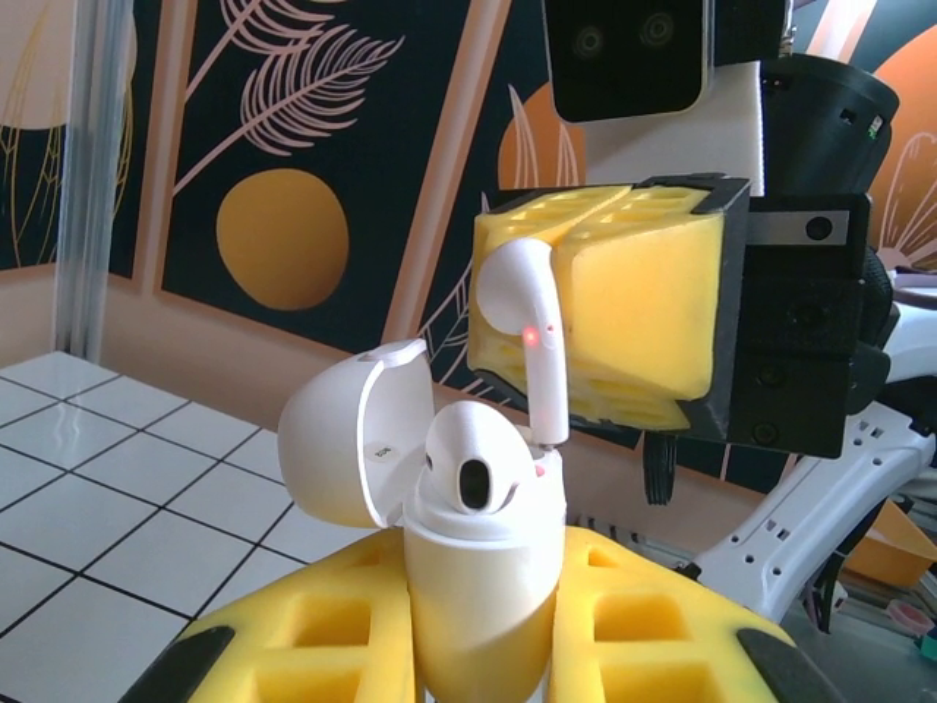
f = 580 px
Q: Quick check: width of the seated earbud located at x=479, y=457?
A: Approx. 0.012 metres.
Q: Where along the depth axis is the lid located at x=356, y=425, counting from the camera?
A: Approx. 0.070 metres.
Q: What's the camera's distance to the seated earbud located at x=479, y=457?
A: Approx. 0.068 metres.
